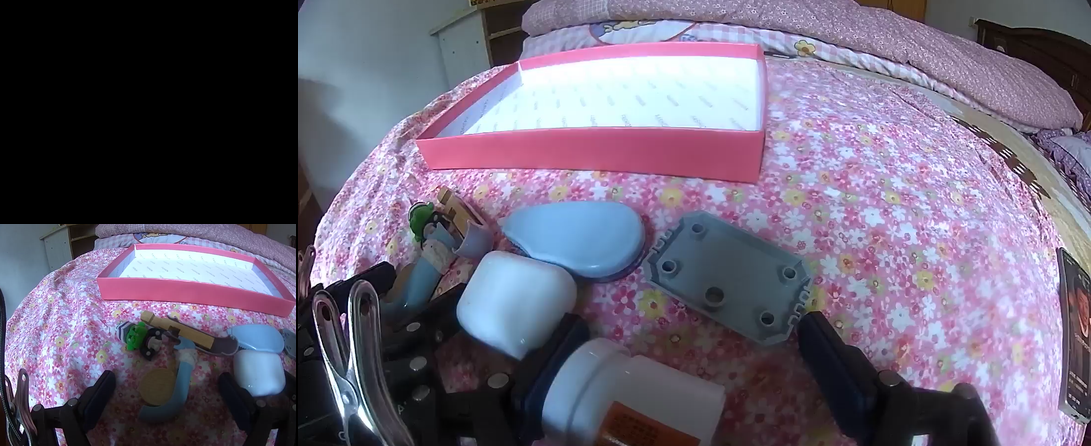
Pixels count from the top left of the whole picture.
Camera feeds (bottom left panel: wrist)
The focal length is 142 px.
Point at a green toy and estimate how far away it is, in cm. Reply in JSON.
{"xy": [134, 335], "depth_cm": 12.2}
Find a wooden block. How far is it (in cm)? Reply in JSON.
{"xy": [195, 338], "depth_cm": 12.6}
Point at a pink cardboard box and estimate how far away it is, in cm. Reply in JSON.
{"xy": [195, 292], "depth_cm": 15.2}
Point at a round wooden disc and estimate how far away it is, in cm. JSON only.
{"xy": [156, 386], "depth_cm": 9.6}
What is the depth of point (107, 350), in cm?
12.3
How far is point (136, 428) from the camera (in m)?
0.085
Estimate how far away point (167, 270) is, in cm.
22.4
